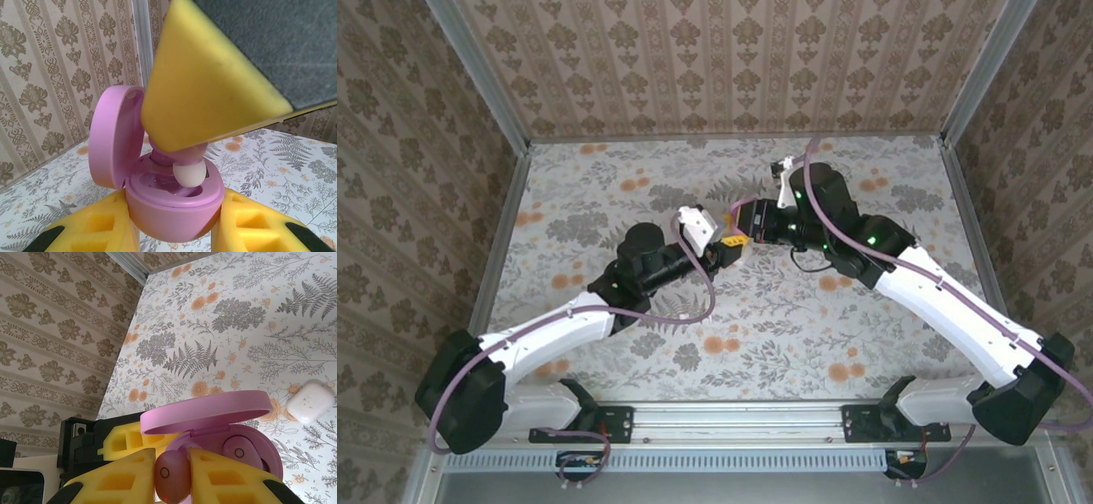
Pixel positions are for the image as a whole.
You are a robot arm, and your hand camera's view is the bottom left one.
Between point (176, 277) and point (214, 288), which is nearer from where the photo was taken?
point (214, 288)

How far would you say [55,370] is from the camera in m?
0.643

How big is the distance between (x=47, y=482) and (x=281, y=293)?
47.0cm

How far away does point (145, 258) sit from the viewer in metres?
0.745

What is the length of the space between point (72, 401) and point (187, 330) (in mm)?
445

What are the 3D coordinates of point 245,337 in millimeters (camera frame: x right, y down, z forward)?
(158, -82, 427)

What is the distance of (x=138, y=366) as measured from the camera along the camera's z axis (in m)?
0.624

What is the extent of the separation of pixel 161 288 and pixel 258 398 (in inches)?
26.51

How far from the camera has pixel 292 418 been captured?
32.8 centimetres

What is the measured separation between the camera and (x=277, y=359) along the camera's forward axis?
0.372m

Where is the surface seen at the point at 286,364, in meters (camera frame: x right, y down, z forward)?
(0.205, -0.024, 0.360)

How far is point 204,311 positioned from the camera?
20.61 inches

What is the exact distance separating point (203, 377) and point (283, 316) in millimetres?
195

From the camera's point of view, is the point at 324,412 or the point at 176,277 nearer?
the point at 324,412

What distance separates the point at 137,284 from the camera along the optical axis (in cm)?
81.7

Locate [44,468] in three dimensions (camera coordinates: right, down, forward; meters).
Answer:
(-0.083, 0.060, 0.139)

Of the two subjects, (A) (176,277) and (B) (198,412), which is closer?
(B) (198,412)

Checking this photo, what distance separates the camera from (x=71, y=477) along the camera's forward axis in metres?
0.137

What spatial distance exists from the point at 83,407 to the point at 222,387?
0.509m

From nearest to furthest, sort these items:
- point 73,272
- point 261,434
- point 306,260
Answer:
point 261,434
point 306,260
point 73,272

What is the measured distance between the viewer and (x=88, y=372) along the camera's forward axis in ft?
2.368

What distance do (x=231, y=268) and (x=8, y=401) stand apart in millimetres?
685

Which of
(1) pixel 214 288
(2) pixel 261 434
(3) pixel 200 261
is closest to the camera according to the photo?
(2) pixel 261 434
